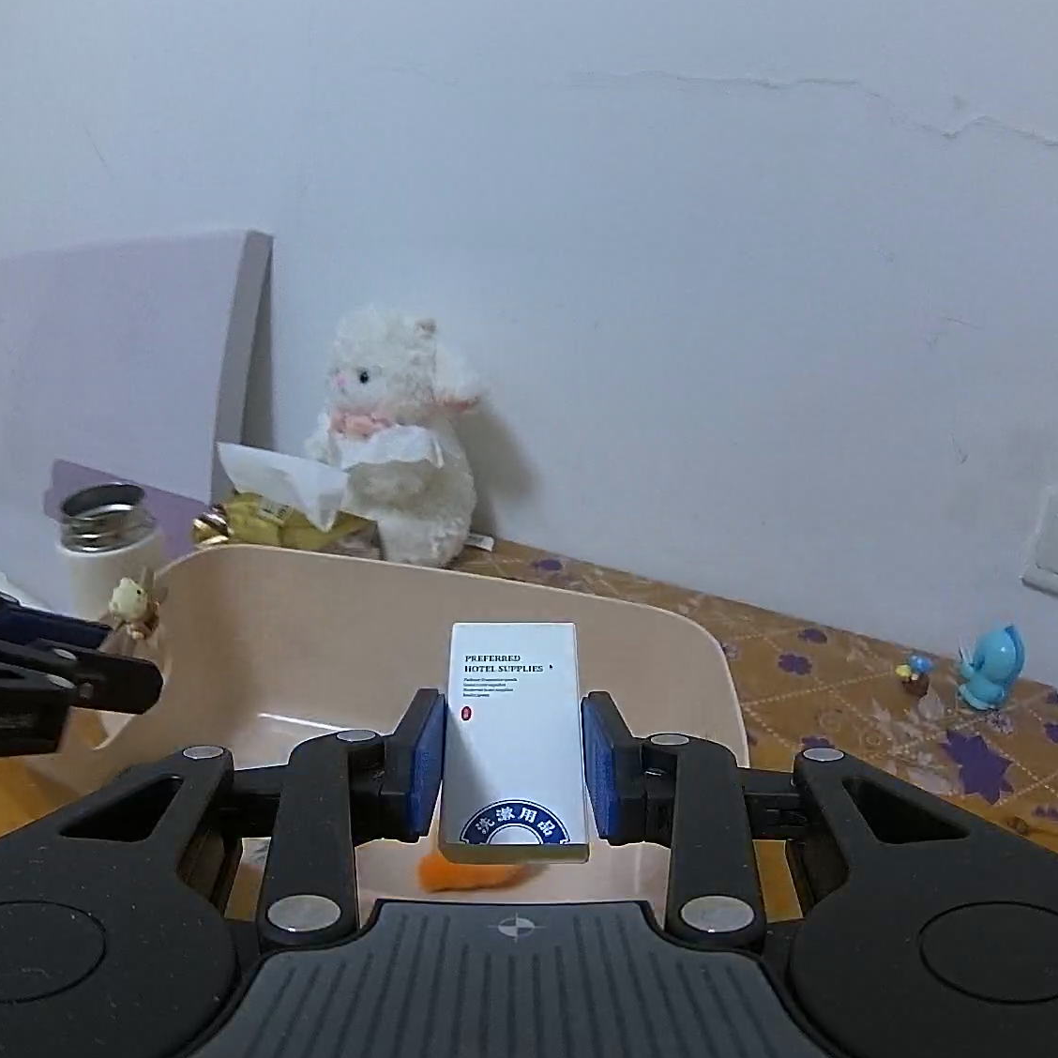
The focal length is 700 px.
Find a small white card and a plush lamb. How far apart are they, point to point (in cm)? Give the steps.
Small white card: pixel (511, 776), depth ≈ 12.5 cm
Plush lamb: pixel (397, 390), depth ≈ 54.1 cm
Offset in the image plane ≈ 19.1 cm
Depth offset = 54.1 - 12.5 = 41.6 cm
Total distance = √(offset in the image plane² + depth offset²) = √(19.1² + 41.6²) = 45.8 cm
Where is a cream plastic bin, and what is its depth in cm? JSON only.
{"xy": [277, 649], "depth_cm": 39.0}
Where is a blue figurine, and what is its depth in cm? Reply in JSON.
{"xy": [990, 670], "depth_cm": 44.3}
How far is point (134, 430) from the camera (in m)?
0.703
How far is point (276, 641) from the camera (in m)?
0.389
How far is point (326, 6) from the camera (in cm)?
52.2
